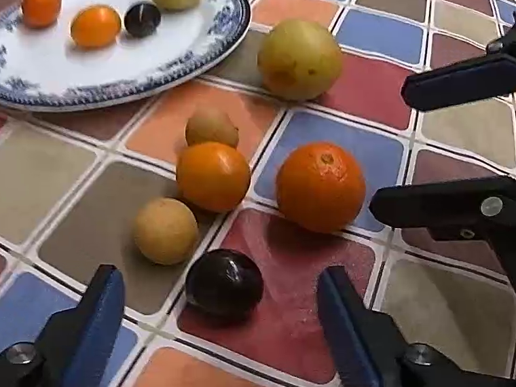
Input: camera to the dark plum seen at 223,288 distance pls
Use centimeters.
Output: That's 14.8 cm.
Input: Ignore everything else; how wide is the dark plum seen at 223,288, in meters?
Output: I'd estimate 0.029 m.
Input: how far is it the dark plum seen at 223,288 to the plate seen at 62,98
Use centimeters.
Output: They're about 15.7 cm apart.
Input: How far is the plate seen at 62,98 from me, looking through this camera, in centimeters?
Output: Its depth is about 23.7 cm.
